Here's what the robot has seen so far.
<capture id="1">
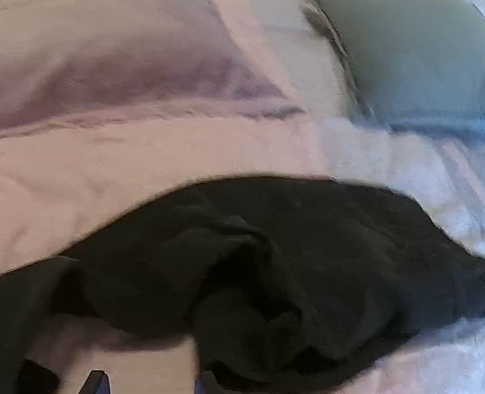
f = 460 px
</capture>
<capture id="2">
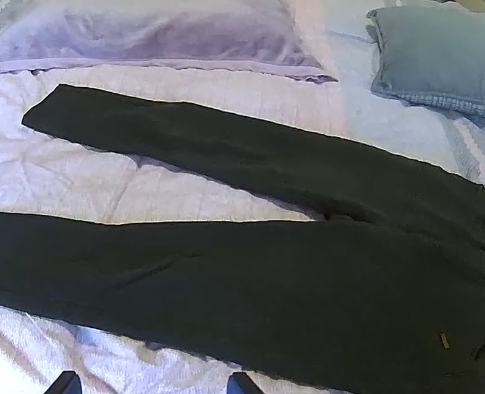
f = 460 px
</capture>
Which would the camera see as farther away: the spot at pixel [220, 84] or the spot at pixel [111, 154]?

spot at pixel [220, 84]

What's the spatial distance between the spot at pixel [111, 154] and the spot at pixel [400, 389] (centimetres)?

53.4

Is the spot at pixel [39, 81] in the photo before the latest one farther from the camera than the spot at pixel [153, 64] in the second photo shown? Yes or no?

no

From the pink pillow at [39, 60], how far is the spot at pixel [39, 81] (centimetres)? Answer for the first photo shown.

3.3

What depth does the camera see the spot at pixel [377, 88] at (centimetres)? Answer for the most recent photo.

94.0

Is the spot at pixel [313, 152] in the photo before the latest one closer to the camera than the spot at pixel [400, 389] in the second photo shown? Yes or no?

no

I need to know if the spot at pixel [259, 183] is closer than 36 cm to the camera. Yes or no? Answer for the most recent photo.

no

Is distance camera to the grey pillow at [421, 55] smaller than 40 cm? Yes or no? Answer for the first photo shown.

no

